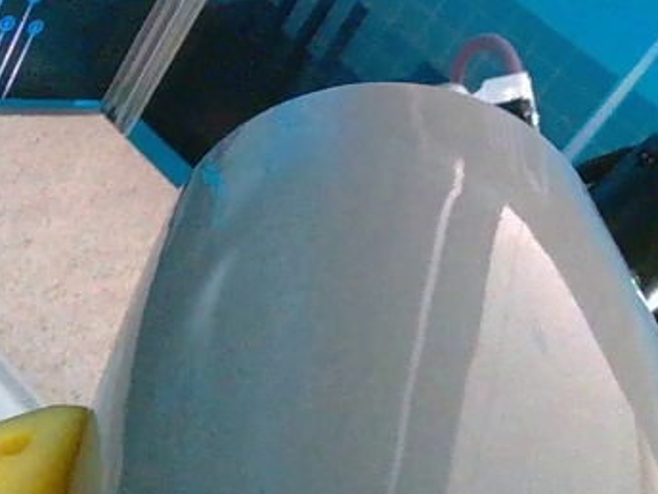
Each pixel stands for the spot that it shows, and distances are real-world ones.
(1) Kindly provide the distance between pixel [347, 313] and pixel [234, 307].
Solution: 1.2 cm
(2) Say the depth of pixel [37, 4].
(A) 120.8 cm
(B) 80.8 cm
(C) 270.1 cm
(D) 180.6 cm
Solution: (B) 80.8 cm
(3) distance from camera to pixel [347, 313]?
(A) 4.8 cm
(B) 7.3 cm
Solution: (B) 7.3 cm
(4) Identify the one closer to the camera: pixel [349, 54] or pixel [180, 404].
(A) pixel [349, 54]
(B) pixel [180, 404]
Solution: (B) pixel [180, 404]
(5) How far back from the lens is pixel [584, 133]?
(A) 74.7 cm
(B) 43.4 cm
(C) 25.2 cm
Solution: (A) 74.7 cm
